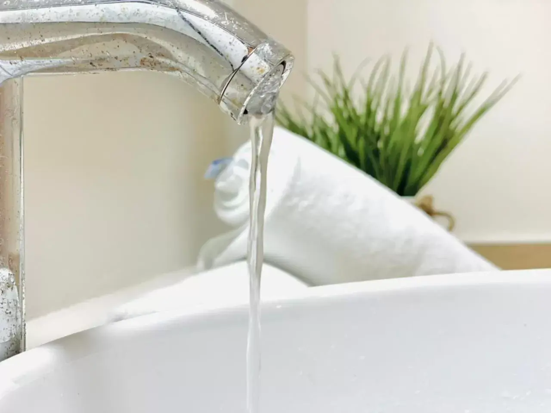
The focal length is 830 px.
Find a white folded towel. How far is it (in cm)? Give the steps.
Position in the image: (330, 220)
Edges: (216, 189), (496, 269)
Size in pixels = √((496 - 216)² + (269 - 189)²) = 291 px
Physical size ≈ 23.1 cm
Distance = focal length · physical size / size in pixels = 830 · 23.1 / 291 = 65.9 cm
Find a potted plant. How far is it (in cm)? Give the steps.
Position in the image: (394, 119)
Edges: (282, 125), (509, 90)
Size in pixels = √((509 - 282)² + (125 - 90)²) = 230 px
Physical size ≈ 22.7 cm
Distance = focal length · physical size / size in pixels = 830 · 22.7 / 230 = 81.9 cm
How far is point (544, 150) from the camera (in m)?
0.966
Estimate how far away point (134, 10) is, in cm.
40.8
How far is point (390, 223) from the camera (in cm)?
65.9
